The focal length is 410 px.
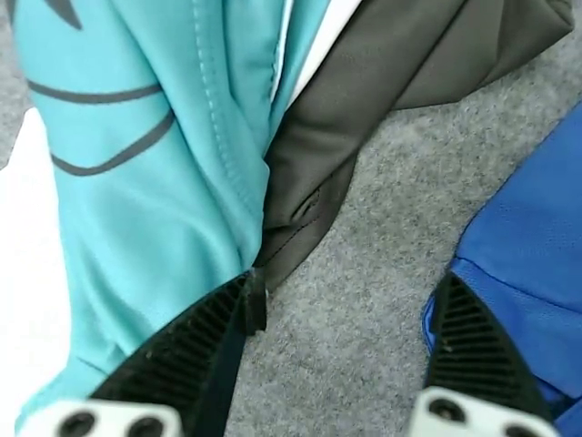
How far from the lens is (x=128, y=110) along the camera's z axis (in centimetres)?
10.8

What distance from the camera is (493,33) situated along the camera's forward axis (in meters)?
0.139

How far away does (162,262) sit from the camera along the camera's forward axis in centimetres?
13.1

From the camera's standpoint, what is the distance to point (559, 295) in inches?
6.91

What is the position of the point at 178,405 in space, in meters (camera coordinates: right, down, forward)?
(-0.019, 0.036, 0.079)

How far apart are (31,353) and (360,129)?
0.177 meters

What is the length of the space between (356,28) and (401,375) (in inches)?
6.33

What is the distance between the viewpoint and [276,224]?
170 millimetres

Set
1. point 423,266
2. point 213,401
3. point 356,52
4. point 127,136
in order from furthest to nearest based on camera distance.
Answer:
1. point 423,266
2. point 356,52
3. point 127,136
4. point 213,401

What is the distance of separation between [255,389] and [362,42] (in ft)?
0.542

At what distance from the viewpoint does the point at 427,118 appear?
0.172 meters

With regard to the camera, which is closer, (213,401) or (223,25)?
(213,401)

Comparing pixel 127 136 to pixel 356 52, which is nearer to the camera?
pixel 127 136

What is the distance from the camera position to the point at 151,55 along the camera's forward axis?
0.340ft

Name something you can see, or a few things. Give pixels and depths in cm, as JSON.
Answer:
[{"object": "table", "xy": [391, 209], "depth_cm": 18.4}]

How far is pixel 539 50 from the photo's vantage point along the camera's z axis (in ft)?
0.475

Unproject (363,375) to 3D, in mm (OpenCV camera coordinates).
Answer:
(41, 80, 206)

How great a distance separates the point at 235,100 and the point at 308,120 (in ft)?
0.123
